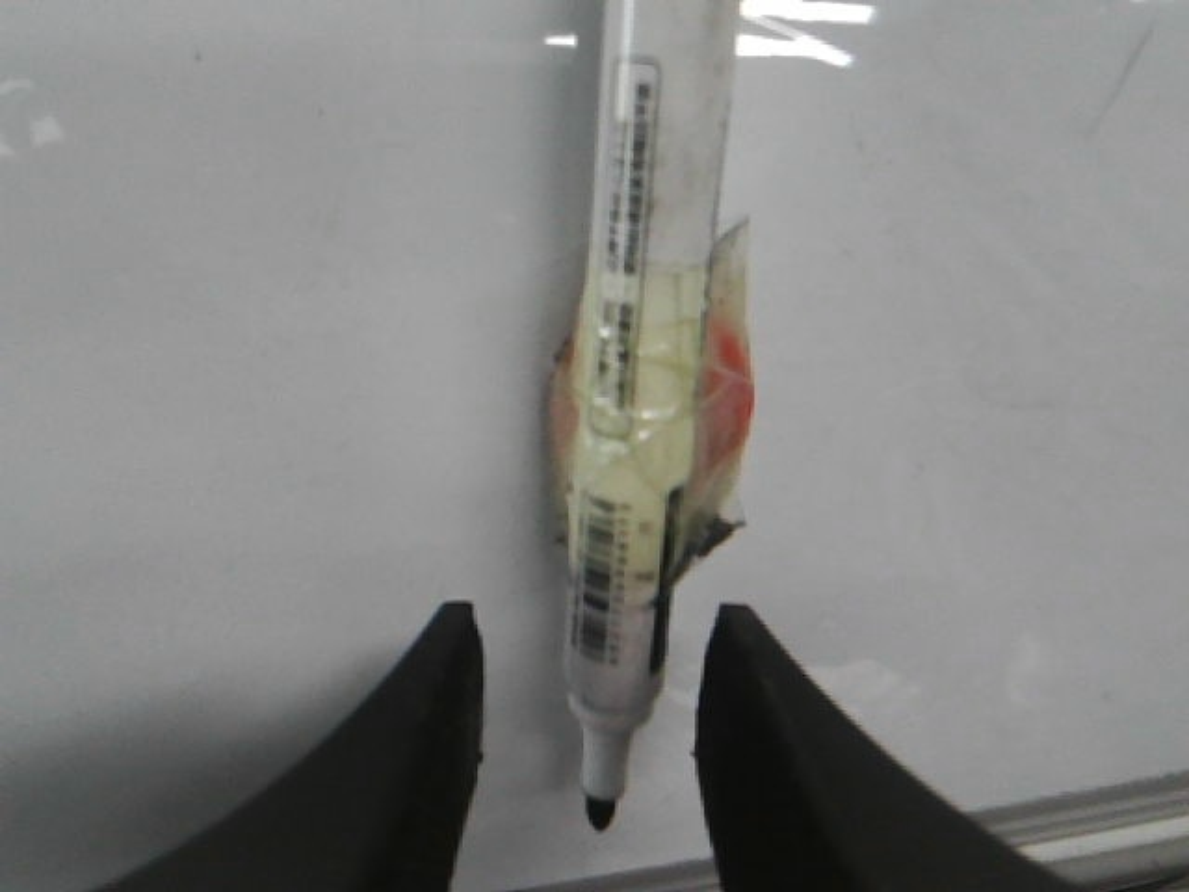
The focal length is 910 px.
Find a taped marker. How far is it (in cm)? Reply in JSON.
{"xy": [641, 374], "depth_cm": 11.3}
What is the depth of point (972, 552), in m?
0.154
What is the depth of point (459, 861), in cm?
16.3
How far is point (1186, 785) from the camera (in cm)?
17.5
